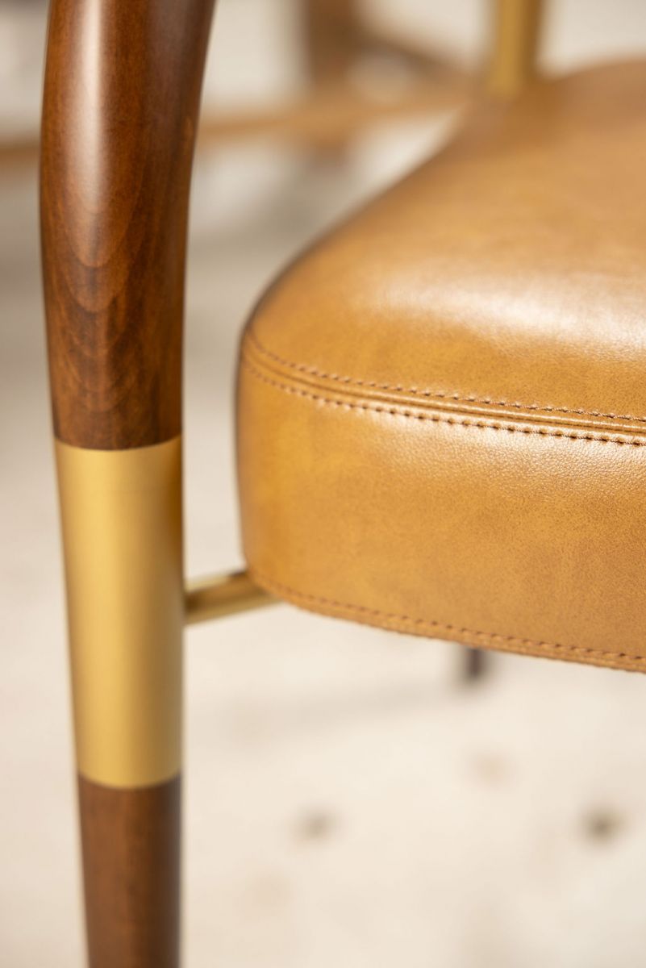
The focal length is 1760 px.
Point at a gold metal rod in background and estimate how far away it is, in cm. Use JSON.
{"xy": [223, 596], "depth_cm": 56.1}
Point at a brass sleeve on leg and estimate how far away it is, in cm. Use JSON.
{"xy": [126, 609], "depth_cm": 53.3}
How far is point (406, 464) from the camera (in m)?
0.486
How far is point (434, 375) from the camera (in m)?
0.489
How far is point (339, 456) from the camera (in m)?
0.495
